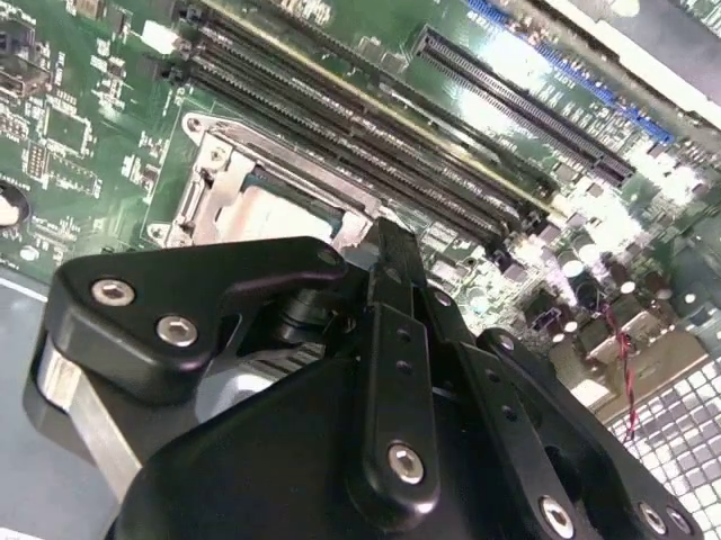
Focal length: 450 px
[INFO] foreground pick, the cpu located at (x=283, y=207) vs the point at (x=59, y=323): The point at (x=59, y=323)
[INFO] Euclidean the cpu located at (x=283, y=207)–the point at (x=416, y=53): 76 millimetres
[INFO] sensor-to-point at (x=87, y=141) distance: 179 millimetres
